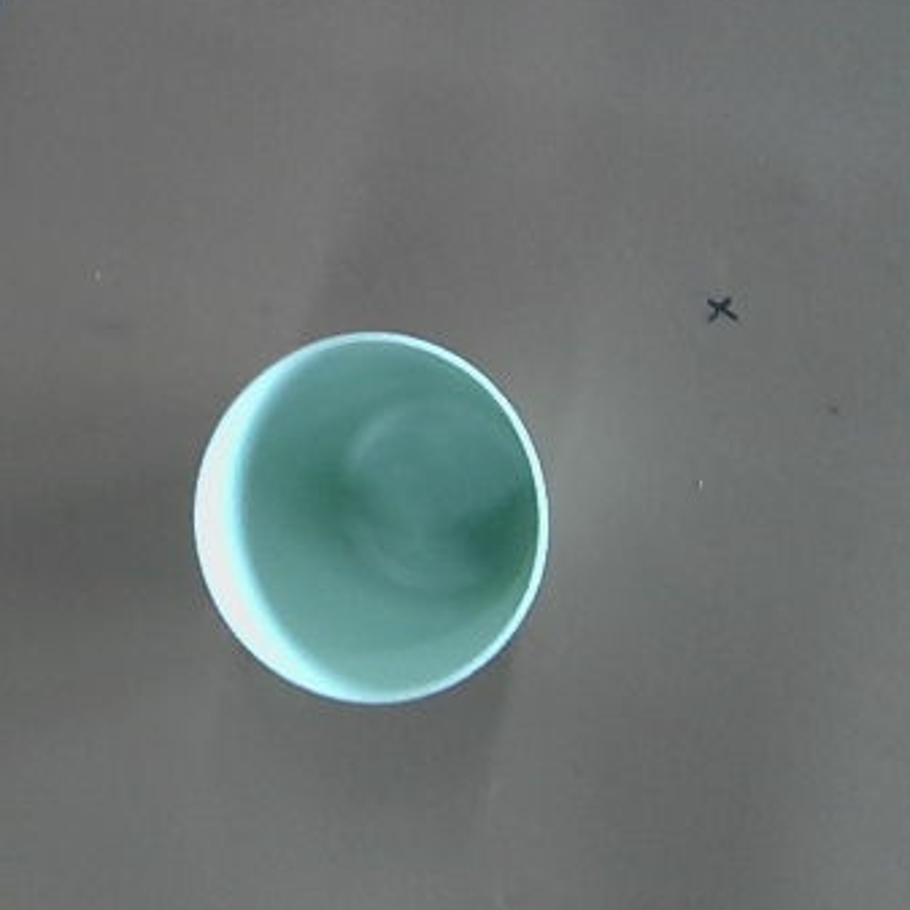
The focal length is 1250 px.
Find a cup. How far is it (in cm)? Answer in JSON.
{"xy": [373, 511], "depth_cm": 34.1}
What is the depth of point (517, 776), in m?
0.332
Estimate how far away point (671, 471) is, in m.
0.325
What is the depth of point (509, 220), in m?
0.339
